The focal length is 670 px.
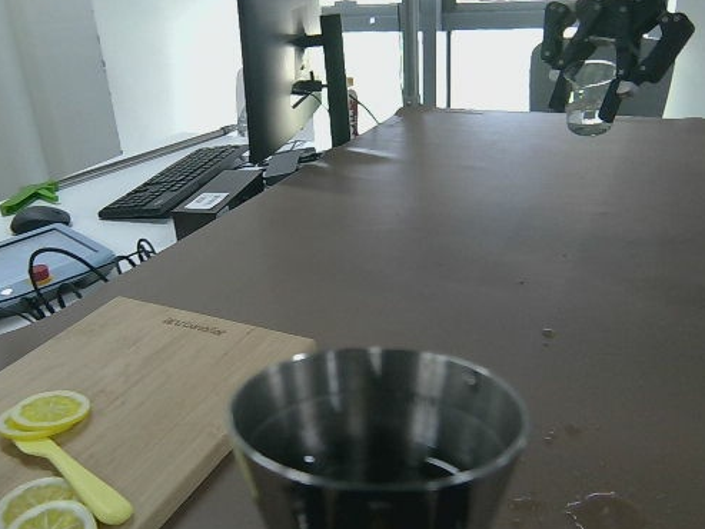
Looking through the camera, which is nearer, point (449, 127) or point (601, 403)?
point (601, 403)

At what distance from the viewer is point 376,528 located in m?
0.09

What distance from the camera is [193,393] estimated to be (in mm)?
533

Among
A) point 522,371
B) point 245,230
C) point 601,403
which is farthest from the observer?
point 245,230

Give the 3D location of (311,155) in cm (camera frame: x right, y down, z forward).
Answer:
(-8.7, -23.0, 139.4)

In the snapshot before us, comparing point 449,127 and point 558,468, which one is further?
point 449,127

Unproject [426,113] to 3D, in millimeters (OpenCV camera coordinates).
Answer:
(162, -331, 1470)

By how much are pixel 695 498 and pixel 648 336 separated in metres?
0.20

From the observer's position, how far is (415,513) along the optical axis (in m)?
0.09

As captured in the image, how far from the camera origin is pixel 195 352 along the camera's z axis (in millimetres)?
588

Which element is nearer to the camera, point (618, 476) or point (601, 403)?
point (618, 476)

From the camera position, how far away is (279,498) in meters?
0.09

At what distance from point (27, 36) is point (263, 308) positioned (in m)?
2.22

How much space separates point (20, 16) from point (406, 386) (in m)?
2.73

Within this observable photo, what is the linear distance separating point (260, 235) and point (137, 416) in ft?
1.33

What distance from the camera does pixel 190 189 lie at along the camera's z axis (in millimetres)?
1314

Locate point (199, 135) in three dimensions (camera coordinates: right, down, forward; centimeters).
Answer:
(-41.5, -35.1, 178.2)

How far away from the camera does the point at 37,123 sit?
8.343ft

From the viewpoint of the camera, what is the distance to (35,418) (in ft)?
1.60

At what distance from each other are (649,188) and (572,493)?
649mm

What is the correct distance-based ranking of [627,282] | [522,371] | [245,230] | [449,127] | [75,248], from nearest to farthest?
1. [522,371]
2. [627,282]
3. [245,230]
4. [75,248]
5. [449,127]

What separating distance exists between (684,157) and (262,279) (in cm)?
73.6

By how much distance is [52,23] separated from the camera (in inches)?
92.39
